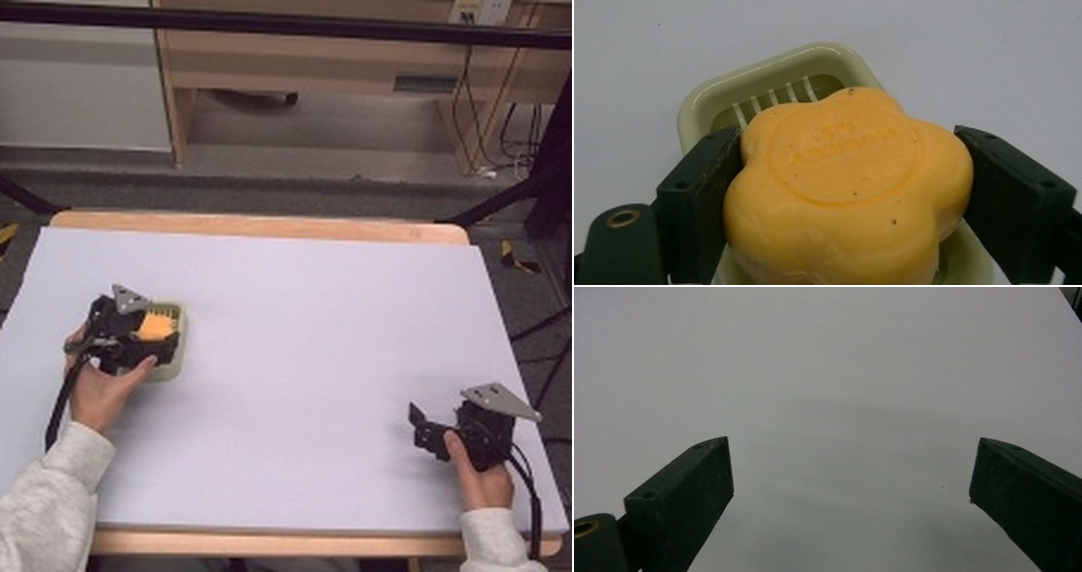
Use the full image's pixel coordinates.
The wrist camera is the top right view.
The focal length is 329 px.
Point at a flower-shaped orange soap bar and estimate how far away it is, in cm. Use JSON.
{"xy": [846, 190], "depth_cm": 7.0}
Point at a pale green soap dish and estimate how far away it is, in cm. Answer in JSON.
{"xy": [794, 74], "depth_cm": 15.7}
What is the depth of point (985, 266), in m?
0.105
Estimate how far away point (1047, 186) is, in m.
0.068
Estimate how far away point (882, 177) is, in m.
0.071
